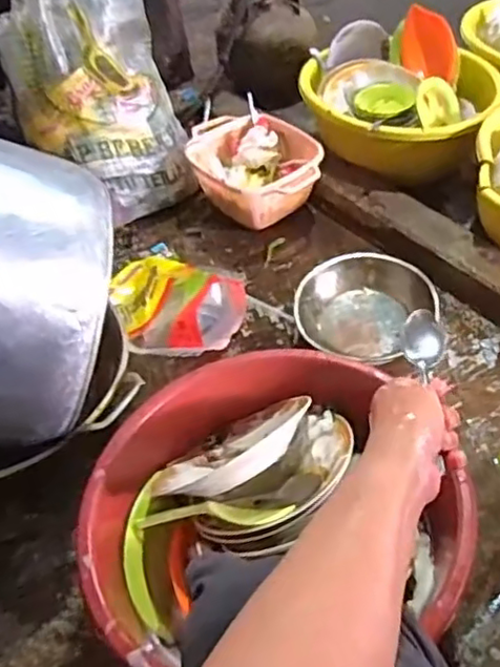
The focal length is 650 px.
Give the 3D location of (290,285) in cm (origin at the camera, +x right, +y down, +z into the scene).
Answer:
(7.8, -8.8, 120.3)

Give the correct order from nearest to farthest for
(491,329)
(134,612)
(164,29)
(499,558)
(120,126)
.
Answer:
(134,612), (499,558), (491,329), (120,126), (164,29)

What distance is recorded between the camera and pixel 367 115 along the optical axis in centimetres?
129.2

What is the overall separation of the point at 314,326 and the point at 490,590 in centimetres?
50.8

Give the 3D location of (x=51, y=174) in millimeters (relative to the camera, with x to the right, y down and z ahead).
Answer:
(-223, -182, 800)

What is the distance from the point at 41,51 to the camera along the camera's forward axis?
1.167m

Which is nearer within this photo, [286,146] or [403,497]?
[403,497]

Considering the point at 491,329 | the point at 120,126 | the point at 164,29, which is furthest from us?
the point at 164,29

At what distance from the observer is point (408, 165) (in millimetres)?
1345

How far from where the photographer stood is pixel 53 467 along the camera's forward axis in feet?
3.145

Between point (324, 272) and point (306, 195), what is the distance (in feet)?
0.820

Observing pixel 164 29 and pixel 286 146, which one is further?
pixel 164 29

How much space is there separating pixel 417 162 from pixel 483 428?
63.0 cm

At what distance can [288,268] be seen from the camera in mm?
1223

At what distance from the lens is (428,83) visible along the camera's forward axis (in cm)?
127.0

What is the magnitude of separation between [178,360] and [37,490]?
291mm

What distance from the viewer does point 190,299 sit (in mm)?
1106

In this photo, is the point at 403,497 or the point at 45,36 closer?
the point at 403,497

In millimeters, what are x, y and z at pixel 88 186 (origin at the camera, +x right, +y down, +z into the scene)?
(-186, -174, 816)

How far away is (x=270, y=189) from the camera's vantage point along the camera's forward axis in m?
1.209

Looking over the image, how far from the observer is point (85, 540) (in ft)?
2.373

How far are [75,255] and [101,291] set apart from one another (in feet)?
0.158

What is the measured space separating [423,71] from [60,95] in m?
0.712
